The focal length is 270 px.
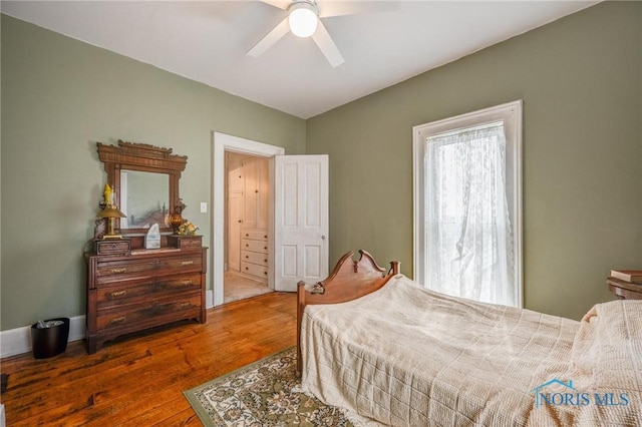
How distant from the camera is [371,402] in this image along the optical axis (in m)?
1.32

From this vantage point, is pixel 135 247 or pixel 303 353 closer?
pixel 303 353

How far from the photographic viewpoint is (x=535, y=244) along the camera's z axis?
7.71 ft

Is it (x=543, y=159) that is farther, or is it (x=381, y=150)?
(x=381, y=150)

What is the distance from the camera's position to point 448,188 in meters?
2.84

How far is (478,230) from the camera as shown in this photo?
261cm

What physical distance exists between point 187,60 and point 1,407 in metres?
2.97

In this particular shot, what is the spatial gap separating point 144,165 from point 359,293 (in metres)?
2.56

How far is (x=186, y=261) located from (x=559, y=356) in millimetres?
2913

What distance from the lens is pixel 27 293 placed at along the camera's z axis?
7.45 feet

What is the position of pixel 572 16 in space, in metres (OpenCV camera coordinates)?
(2.01, -1.58, 2.15)

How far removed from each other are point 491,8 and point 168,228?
11.9 feet

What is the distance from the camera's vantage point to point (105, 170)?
262cm

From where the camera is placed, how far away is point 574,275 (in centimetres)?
216

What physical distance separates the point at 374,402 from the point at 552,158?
2362mm

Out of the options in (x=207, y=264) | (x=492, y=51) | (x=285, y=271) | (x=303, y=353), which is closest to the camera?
(x=303, y=353)

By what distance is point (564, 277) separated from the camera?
86.9 inches

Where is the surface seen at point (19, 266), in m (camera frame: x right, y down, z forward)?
(-2.50, 0.44, 2.23)

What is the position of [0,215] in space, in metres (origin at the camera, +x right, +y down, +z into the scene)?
(-2.56, 0.01, 2.15)

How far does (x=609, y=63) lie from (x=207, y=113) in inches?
150

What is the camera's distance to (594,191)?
2.07 metres

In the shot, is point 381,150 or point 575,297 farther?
point 381,150

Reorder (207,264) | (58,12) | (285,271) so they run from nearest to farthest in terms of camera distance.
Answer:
1. (58,12)
2. (207,264)
3. (285,271)
